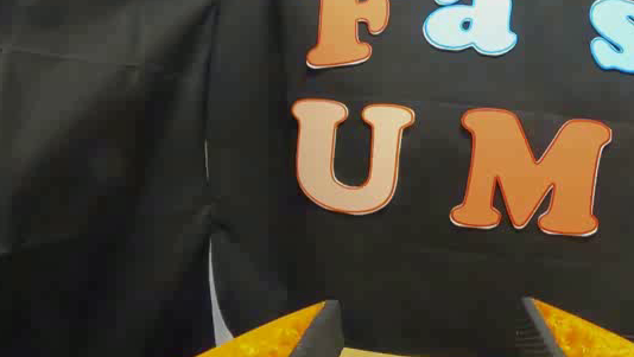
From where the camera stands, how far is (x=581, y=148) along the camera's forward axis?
707mm

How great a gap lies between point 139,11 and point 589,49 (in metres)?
1.122

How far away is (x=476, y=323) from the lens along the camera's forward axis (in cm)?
85.1

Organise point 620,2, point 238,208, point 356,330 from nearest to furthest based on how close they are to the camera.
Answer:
point 620,2
point 356,330
point 238,208

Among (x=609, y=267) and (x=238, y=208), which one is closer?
(x=609, y=267)

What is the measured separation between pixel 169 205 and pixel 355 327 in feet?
2.074

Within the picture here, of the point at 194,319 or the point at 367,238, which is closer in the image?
the point at 367,238

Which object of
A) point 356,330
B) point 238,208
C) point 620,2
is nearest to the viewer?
point 620,2

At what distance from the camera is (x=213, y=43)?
107.8 centimetres

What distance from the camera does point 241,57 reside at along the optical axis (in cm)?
106.3

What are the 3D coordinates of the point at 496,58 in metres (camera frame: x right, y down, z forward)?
(0.415, -0.327, 0.784)

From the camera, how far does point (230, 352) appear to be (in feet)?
0.353

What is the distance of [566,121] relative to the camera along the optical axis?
0.718 metres

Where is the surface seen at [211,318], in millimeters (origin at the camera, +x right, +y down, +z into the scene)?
(-376, 517, 1158)

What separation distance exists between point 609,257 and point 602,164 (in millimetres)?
270

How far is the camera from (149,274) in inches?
35.99

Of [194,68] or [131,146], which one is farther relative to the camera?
[194,68]

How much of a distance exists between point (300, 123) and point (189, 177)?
0.372m

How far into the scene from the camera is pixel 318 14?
95.9 centimetres

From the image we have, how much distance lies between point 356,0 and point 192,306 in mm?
1104

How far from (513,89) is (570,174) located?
0.269 meters

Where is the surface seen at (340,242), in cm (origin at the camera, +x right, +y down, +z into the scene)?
(5.5, 19.0, 98.5)

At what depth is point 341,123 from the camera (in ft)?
3.143
